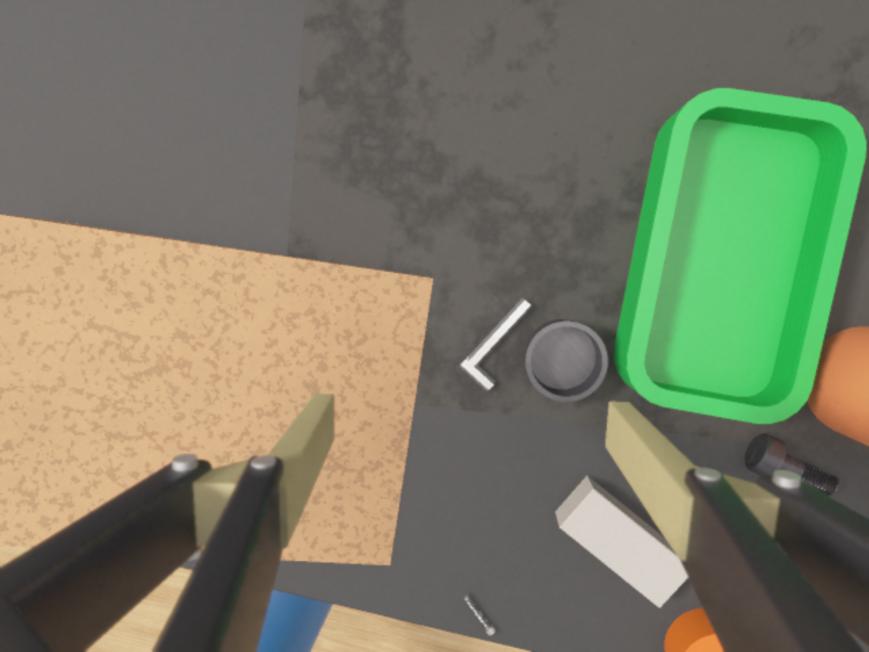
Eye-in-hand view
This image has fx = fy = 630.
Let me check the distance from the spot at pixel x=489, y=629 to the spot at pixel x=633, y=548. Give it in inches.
3.4 in

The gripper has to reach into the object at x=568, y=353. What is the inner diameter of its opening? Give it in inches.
1.3 in

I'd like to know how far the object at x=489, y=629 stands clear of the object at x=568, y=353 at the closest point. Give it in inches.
4.4 in

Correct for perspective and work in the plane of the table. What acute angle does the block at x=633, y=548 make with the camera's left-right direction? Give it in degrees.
39 deg

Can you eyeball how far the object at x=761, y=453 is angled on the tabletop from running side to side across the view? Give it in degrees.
25 deg

